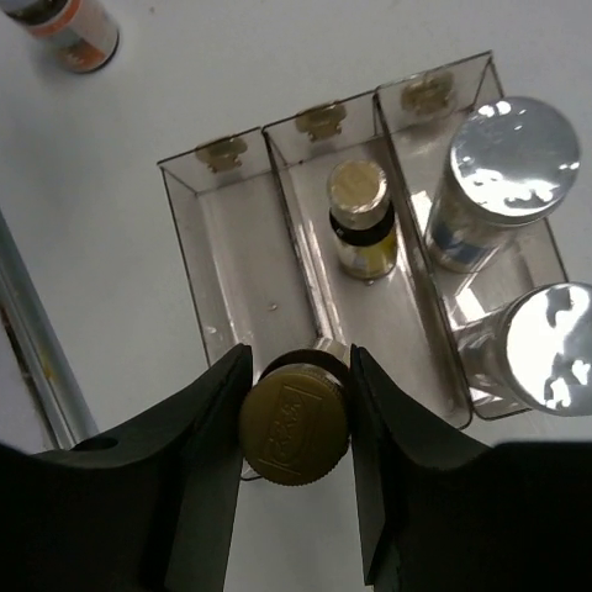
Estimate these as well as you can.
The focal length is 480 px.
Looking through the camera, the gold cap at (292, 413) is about 111 millimeters away.
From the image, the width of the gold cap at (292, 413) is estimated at 25 millimeters.
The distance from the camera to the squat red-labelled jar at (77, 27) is 384 millimeters.
